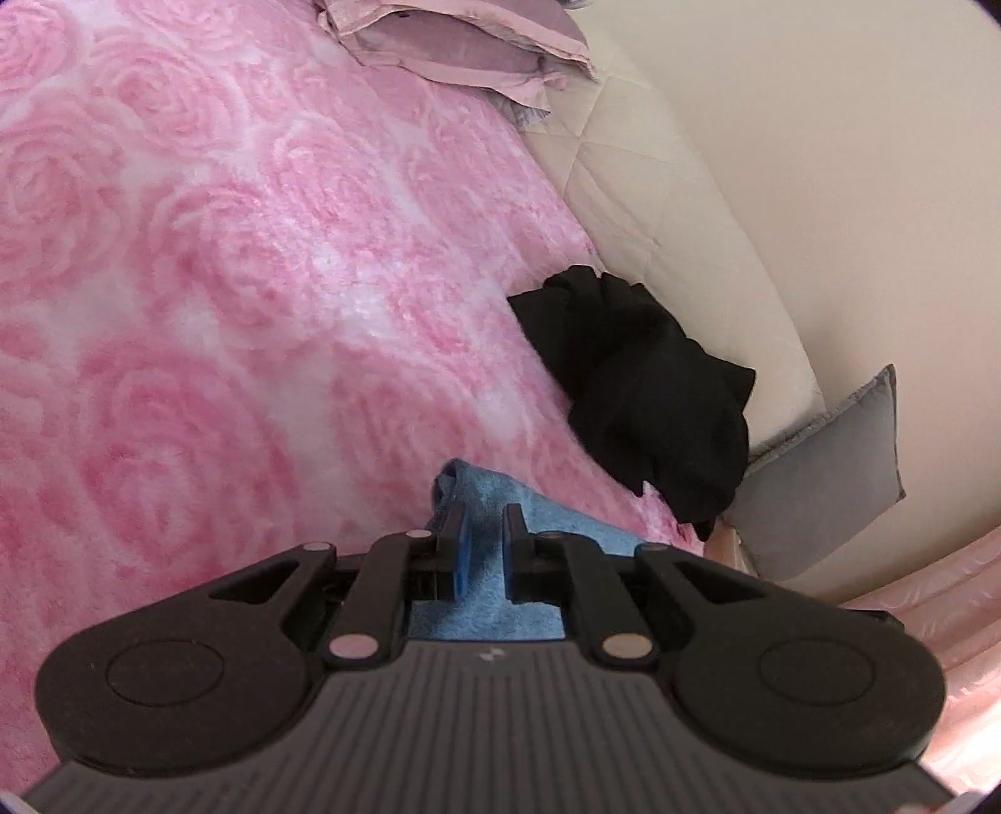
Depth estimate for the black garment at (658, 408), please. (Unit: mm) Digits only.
405
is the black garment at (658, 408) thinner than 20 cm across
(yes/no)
Yes
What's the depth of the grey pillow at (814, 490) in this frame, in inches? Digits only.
26.3
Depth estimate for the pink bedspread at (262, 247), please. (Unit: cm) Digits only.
21.3
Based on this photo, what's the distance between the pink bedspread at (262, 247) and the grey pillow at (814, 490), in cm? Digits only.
85.4
